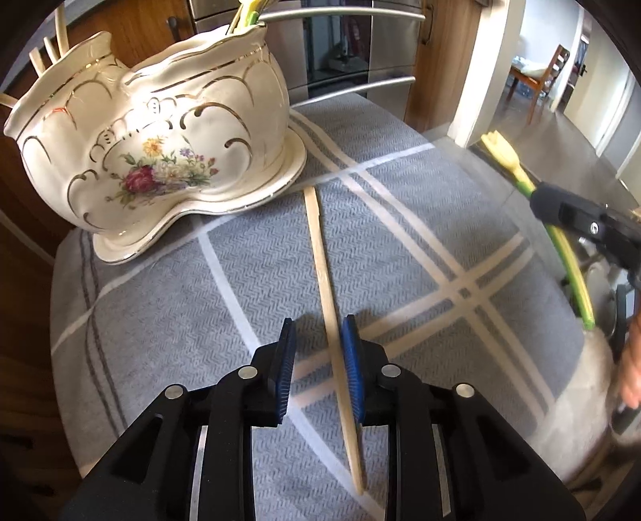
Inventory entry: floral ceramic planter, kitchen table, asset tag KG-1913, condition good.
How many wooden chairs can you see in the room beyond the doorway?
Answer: One chair
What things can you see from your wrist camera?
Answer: I can see a floral ceramic holder on a matching saucer, a thin wooden stick, a checked grey cloth, an oven, wooden cabinets, a yellow-and-green utensil held by another gripper, and a wooden chair.
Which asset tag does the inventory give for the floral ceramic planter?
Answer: The asset tag given is KG-1913.
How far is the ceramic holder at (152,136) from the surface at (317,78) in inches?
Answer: around 19.6 inches
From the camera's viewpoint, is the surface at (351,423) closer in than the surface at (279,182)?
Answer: yes
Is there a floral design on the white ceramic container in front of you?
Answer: Yes, there is.
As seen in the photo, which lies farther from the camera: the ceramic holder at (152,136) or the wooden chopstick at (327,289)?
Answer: the wooden chopstick
